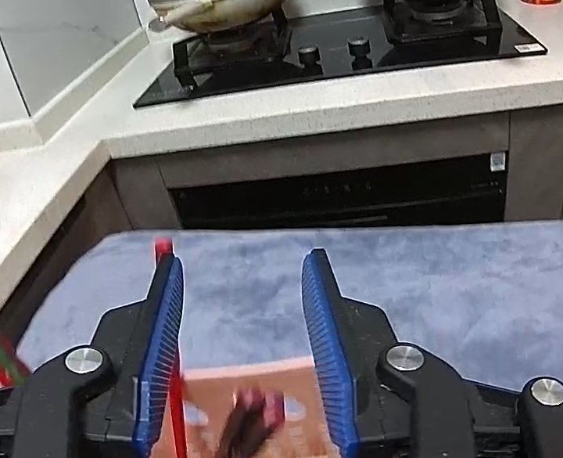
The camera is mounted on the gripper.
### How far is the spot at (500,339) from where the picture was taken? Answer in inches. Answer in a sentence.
The camera is separated from the spot at (500,339) by 14.8 inches.

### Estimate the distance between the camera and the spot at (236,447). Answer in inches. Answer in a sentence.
Seen from the camera, the spot at (236,447) lies at a depth of 6.8 inches.

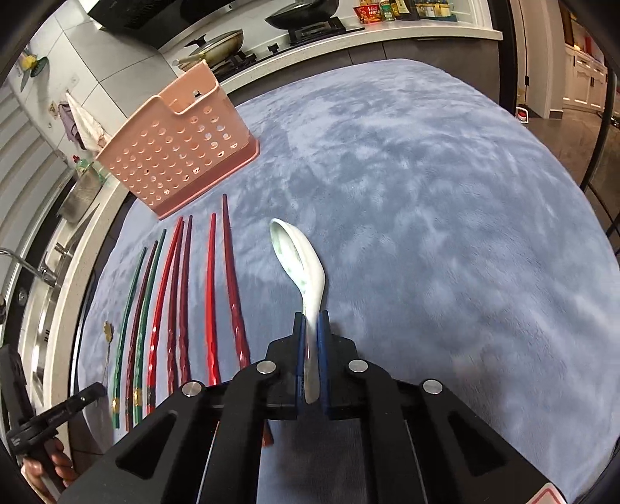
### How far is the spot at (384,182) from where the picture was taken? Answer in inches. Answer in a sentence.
The camera is separated from the spot at (384,182) by 6.7 inches.

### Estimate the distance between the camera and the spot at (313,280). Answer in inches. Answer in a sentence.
Seen from the camera, the spot at (313,280) lies at a depth of 5.4 inches.

